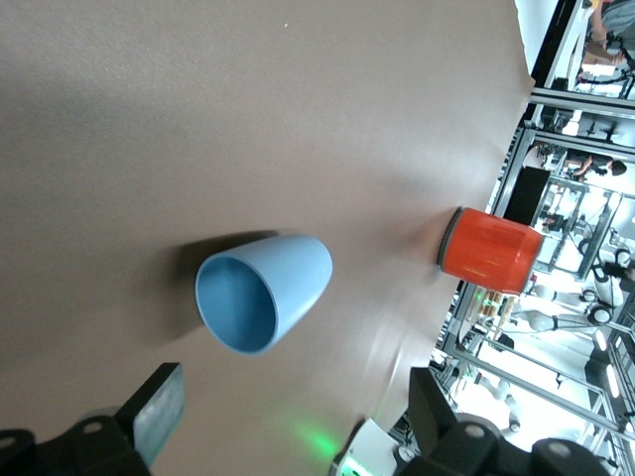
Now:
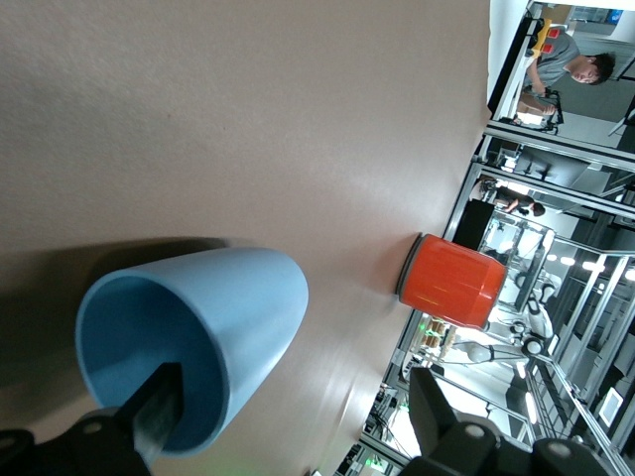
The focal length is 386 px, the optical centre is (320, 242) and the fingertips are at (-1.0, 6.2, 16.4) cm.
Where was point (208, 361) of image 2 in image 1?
[267, 309]
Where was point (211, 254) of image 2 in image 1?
[267, 241]
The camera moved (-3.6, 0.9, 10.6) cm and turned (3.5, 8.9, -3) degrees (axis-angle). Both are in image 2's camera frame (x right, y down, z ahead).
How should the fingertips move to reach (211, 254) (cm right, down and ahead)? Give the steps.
In image 1: (267, 241)
Lens distortion: small
Without the rotation = (267, 241) rotated by (-3.5, -8.9, 3) degrees = (203, 261)
Shift in x = 203 - 211 = -8 px, too small to triangulate
Estimated depth: about 18.5 cm
Right of the camera = (x - centre x) * depth / focal length = (211 - 320) * 18.5 / 386 = -5.2 cm
Down from the camera = (y - centre y) * depth / focal length = (254 - 242) * 18.5 / 386 = 0.6 cm
From the fingertips = (right, down, depth) - fingertips = (-5.2, 0.6, 18.5) - (-1.0, 6.2, 16.4) = (-4.2, -5.6, 2.1) cm
Between the fingers? no
